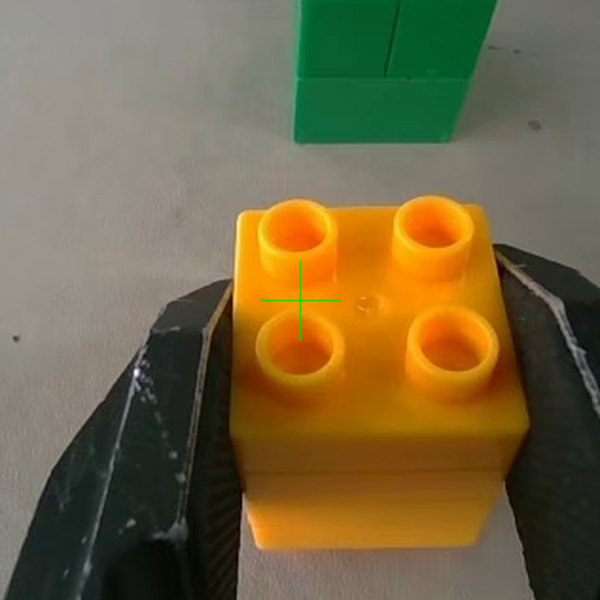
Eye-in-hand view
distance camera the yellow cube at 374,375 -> 0.080 m.
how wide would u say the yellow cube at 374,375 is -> 0.031 m.
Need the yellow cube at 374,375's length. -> 0.043 m.
